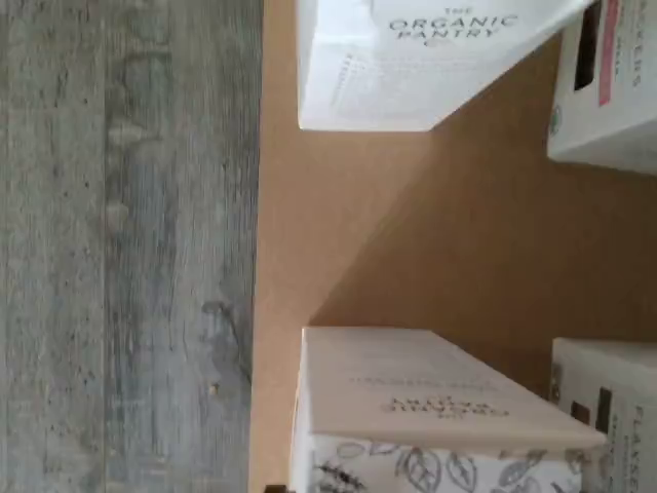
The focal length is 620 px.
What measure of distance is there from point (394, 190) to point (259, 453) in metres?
0.146

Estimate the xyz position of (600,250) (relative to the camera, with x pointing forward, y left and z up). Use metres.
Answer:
(0.313, -0.132, 0.004)

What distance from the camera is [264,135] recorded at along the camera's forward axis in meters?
0.304

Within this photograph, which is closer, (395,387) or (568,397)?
(395,387)

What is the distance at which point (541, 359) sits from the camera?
1.025ft

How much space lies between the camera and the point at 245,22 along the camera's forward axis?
37.0 cm

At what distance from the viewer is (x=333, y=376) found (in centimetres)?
18.3

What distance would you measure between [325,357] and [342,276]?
0.312 feet

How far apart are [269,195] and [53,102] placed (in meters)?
0.153

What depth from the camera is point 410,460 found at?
12.4 centimetres

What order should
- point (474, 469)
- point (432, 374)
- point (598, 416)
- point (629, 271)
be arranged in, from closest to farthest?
point (474, 469) → point (432, 374) → point (598, 416) → point (629, 271)

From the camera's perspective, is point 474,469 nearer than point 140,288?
Yes

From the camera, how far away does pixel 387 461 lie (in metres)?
0.124

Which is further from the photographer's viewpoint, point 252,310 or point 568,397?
point 252,310

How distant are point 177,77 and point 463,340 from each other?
223 millimetres

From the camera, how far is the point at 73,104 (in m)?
0.361

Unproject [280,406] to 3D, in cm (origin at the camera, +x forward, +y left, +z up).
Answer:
(30.7, 2.8, -7.3)

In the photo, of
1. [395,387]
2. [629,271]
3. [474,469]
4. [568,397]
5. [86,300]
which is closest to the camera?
[474,469]

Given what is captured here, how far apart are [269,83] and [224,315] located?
0.144 m

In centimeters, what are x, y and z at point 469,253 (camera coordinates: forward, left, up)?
(31.0, -6.6, 0.2)

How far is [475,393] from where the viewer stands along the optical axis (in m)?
0.167

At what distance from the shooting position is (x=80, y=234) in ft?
1.194

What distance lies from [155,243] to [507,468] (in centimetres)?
28.7
